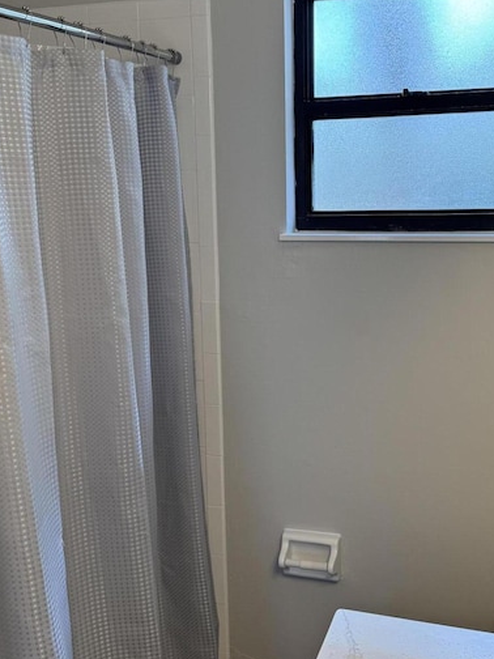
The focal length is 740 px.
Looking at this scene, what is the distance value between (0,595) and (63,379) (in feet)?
1.52

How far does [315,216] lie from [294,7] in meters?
0.58

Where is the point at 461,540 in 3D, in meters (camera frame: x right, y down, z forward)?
(0.60, 0.58, 2.05)

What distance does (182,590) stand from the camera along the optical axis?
2160 mm

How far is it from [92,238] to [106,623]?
0.90 metres

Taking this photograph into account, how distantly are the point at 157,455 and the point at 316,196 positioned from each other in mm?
866

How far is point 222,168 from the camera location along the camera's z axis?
2.09 metres

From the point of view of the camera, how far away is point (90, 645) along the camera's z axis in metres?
1.74

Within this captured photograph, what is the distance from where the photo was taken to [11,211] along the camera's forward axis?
1398 mm

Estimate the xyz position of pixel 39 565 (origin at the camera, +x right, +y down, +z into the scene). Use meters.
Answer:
(-0.38, 0.43, 1.40)

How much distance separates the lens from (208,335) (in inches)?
86.5

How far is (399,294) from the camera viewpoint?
6.51 ft

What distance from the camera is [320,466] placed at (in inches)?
85.1

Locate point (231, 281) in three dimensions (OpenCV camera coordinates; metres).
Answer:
(-0.04, -0.14, 2.15)

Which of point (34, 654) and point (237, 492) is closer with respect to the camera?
point (34, 654)

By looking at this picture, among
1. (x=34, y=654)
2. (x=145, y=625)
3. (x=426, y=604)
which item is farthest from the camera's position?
(x=426, y=604)

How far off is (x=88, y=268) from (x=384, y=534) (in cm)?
114

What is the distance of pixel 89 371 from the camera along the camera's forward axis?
1.70m

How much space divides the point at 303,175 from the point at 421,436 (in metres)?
0.80

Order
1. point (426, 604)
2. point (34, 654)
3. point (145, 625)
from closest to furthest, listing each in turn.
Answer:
point (34, 654) < point (145, 625) < point (426, 604)

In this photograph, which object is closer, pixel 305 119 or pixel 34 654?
pixel 34 654

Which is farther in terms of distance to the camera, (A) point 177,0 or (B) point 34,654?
(A) point 177,0

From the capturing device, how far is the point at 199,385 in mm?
2230
